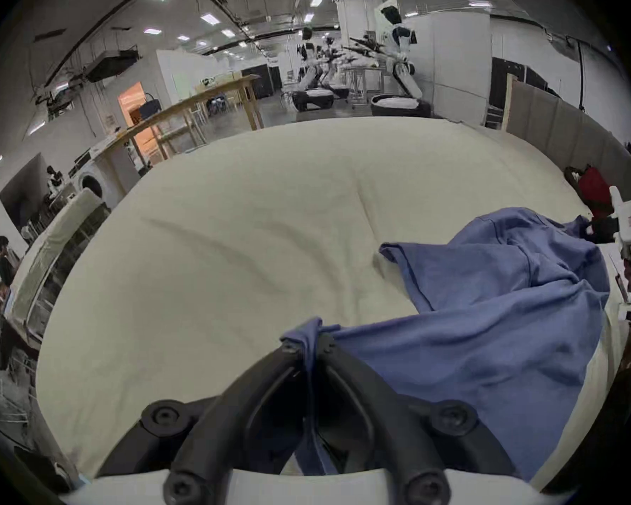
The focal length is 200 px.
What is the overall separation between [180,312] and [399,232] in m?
0.314

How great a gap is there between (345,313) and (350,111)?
3343 mm

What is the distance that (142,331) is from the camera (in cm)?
19.7

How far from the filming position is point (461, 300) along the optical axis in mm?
161

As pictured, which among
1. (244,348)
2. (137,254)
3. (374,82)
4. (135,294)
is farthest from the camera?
(374,82)

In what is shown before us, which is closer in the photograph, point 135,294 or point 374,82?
point 135,294

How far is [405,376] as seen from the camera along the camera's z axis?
0.406 ft

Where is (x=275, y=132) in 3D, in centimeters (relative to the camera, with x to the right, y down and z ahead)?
(-15.1, -46.4, 67.7)

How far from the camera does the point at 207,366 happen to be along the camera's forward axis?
0.169m

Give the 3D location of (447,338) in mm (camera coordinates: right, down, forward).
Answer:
(111, 73, 136)

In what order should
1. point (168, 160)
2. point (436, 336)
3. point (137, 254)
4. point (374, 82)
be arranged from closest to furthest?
point (436, 336), point (137, 254), point (168, 160), point (374, 82)

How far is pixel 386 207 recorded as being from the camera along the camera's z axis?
0.302 metres

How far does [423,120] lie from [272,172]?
75.4 cm

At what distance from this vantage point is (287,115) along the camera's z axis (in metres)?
3.012

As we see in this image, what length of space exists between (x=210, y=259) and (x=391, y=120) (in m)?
0.831

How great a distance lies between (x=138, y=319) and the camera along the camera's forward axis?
0.686ft

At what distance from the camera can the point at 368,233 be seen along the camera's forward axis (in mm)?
268

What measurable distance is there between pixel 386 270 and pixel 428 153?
411mm

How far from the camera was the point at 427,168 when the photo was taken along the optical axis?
1.247 feet

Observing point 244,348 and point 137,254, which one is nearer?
point 244,348

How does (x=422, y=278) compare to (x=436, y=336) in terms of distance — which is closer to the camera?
(x=436, y=336)

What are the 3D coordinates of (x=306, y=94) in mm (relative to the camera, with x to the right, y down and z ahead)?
(-117, -2559, 2610)

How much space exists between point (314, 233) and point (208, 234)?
0.184 metres
